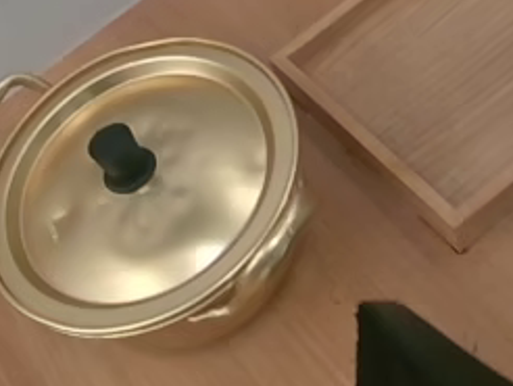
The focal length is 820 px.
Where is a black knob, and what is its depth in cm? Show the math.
Pixel: (128, 163)
Opposite edges: (94, 134), (145, 184)
Apparent size = sqrt((145 - 94)^2 + (184 - 134)^2) = 71 px
Physical size ≈ 3.4 cm
Depth = focal length * physical size / apparent size = 820 * 3.4 / 71 = 39.3 cm
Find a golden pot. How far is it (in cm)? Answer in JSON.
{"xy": [147, 205], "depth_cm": 38.2}
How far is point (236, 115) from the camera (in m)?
0.403
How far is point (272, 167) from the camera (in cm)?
37.6
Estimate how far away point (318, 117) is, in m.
0.467
